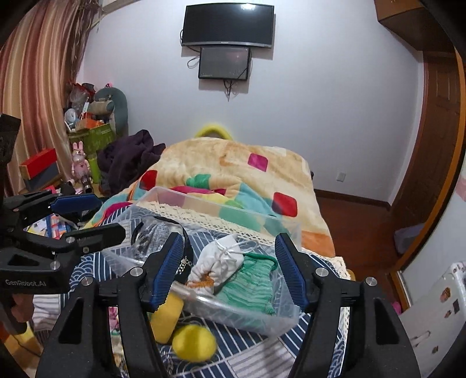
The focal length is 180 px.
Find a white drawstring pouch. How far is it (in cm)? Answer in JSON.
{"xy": [218, 261], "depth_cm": 19.8}
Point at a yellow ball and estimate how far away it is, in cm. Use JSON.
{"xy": [193, 342], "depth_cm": 13.4}
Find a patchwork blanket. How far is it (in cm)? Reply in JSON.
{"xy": [233, 171], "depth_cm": 64.9}
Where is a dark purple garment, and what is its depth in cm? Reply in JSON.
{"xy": [128, 157], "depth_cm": 68.2}
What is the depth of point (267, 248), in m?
0.304
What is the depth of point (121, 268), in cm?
18.6
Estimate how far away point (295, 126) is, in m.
1.378
